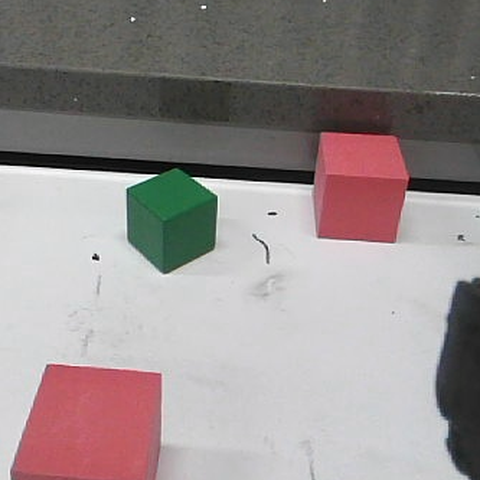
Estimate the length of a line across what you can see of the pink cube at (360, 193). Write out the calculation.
True size ≈ 8.0 cm
Endpoints: (357, 238), (364, 135)
Size in the image = √((364 − 357)² + (238 − 135)²) = 103 px
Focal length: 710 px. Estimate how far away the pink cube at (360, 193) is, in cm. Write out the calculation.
Distance from the camera = focal length × true size / size in the image = 710 × 8.0 / 103 = 55.1 cm
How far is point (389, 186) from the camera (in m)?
0.51
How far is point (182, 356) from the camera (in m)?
0.44
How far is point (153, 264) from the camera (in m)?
0.50
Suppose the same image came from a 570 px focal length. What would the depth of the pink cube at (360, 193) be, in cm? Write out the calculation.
Distance from the camera = focal length × true size / size in the image = 570 × 8.0 / 103 = 44.3 cm
